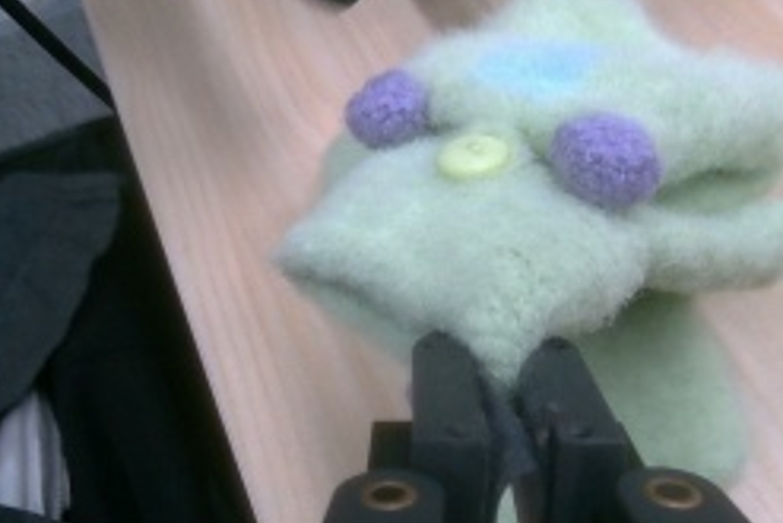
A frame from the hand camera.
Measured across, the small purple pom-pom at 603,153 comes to 1.3 centimeters.
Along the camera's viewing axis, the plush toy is 9.1 centimeters out.
